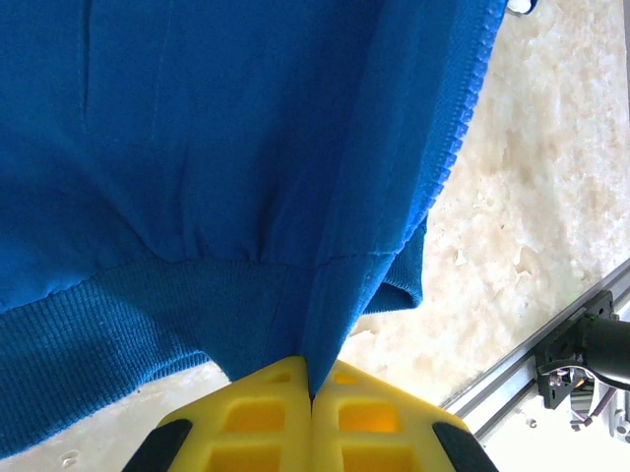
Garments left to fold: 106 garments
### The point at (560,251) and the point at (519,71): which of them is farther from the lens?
The point at (560,251).

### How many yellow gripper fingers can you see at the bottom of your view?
Two

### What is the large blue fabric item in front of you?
A zip-up jacket

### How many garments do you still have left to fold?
I have 106 garments left to fold.

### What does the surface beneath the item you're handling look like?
It is a pale, cream-coloured surface with a mottled, stone-like pattern.

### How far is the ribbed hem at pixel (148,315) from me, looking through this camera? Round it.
Roughly 15 centimeters.

